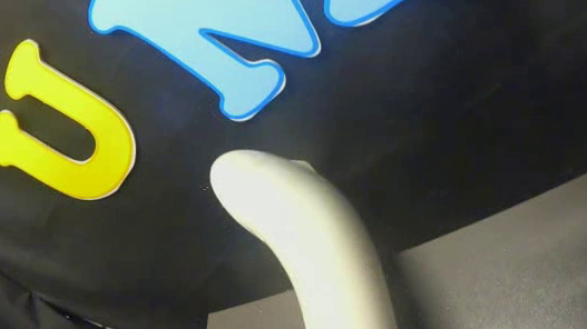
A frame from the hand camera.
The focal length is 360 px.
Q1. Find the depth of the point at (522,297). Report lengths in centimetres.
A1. approx. 12.6 cm

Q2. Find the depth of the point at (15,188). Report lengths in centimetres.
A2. approx. 61.7 cm

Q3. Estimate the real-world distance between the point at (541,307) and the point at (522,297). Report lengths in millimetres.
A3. approx. 11 mm

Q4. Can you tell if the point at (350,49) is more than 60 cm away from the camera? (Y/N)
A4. N

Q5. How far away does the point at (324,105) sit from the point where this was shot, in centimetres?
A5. approx. 46.5 cm

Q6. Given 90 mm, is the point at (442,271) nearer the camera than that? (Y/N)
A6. N

